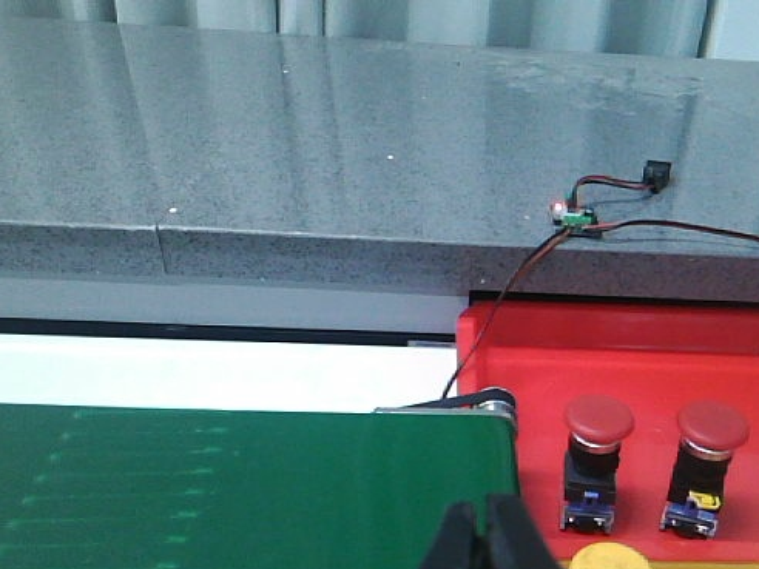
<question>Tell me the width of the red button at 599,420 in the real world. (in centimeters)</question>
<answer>3.7 cm</answer>
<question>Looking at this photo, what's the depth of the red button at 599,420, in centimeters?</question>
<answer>I'd say 41.0 cm.</answer>
